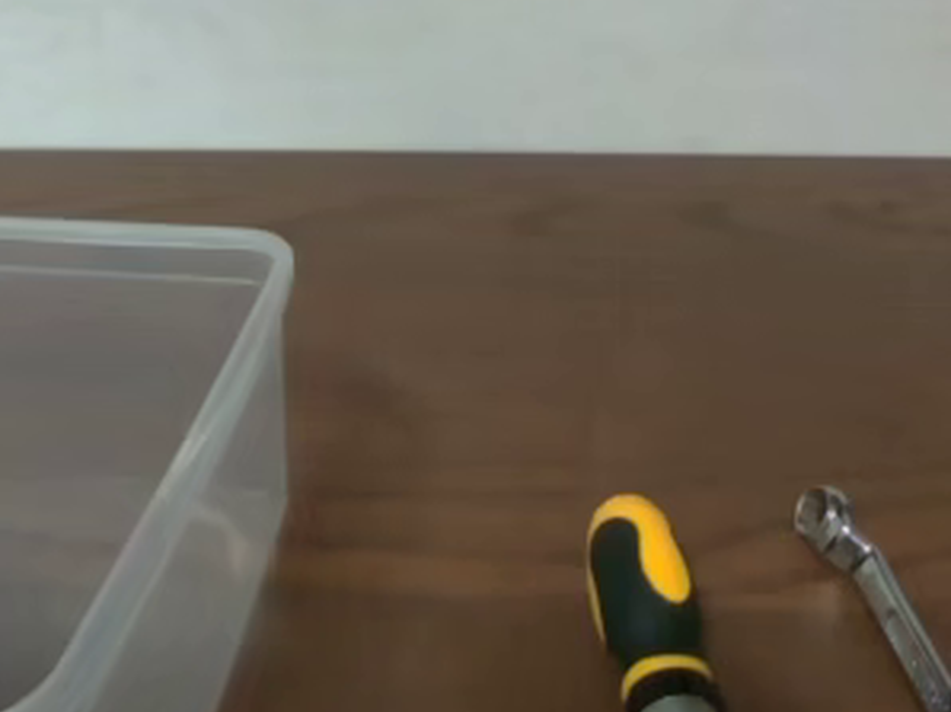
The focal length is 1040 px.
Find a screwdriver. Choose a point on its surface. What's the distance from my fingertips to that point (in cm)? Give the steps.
Where the fingertips would meet: pixel (460, 676), depth: about 9.5 cm
Screwdriver: pixel (639, 576), depth: about 28.9 cm
Ahead = object depth - fingertip depth = 28.9 - 9.5 = 19.4 cm
Right of the fingertips: about 4.9 cm
Down from the fingertips: about 4.3 cm
Total distance = sqrt(ahead^2 + right^2 + down^2) = sqrt(19.4^2 + 4.9^2 + 4.3^2) = 20.5 cm
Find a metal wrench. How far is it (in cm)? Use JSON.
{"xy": [824, 518], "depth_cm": 34.0}
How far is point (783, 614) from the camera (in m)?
0.314
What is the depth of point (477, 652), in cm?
30.3
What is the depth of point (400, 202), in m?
0.558
